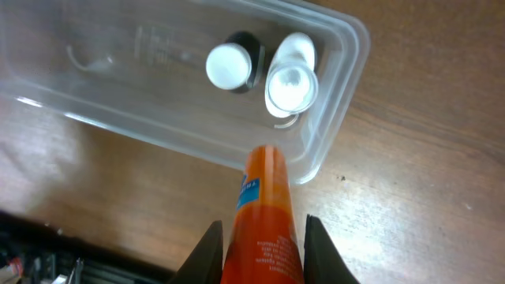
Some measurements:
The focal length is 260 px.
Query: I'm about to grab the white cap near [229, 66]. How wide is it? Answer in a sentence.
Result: To fit around the white cap near [229, 66], the fingers should spread 0.031 m.
